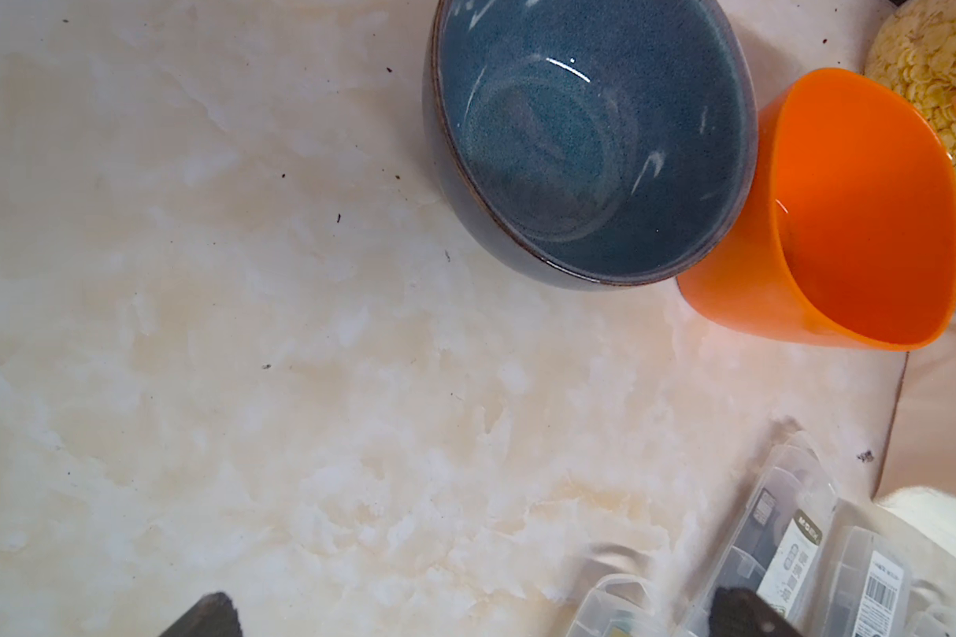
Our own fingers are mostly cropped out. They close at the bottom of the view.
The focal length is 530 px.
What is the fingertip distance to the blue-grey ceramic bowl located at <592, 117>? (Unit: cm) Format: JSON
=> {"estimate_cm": 22.8}
